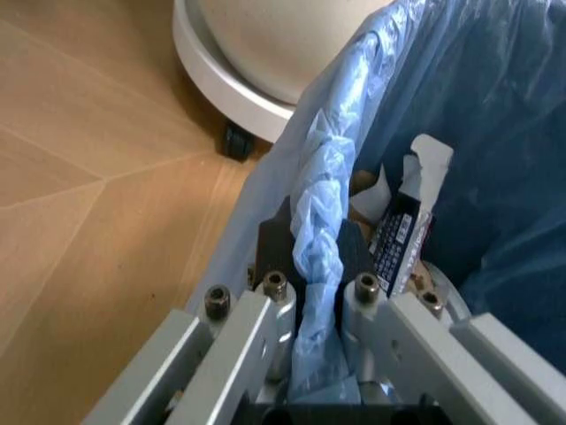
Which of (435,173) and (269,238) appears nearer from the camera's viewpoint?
(269,238)

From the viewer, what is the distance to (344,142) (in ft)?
0.374

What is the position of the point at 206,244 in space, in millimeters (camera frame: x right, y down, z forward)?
(-113, 35, 433)

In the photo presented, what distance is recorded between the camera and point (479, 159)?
0.657ft

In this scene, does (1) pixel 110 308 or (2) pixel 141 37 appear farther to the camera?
(2) pixel 141 37

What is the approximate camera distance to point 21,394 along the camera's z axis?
29.5 cm

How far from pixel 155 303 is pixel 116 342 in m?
0.054

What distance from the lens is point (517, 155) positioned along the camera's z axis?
187 millimetres

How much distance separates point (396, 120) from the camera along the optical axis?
0.188 metres

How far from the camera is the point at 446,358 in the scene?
63 millimetres

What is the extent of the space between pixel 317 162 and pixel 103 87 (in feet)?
1.668

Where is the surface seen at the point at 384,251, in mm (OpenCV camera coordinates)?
(69, 19, 192)

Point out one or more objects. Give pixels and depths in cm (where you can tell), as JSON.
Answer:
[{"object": "printed carton scrap", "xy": [399, 232], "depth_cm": 18.9}, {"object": "bag", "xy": [319, 266]}]

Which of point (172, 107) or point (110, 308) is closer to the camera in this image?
point (110, 308)

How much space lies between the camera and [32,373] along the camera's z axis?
0.304 m

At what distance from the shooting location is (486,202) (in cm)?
21.1

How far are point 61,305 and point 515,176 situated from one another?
0.455 m

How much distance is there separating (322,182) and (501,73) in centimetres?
14.3
